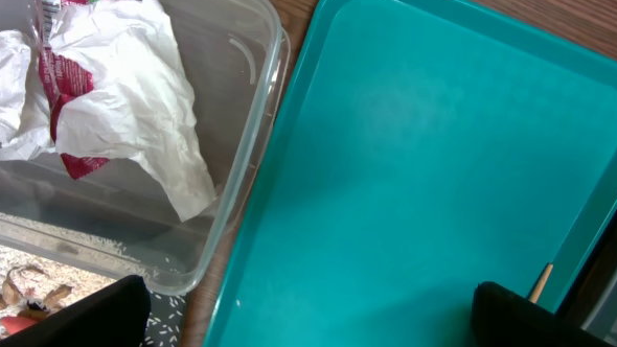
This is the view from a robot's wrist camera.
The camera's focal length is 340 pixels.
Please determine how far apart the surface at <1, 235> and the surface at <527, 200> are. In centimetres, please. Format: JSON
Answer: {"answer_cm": 48.1}
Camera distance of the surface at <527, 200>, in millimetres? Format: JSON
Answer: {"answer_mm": 305}
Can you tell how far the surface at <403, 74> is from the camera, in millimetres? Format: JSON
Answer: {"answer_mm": 283}
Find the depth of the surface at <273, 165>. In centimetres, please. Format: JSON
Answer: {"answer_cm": 29.8}
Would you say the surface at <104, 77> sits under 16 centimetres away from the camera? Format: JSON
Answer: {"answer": false}
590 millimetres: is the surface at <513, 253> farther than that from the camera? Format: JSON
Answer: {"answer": false}
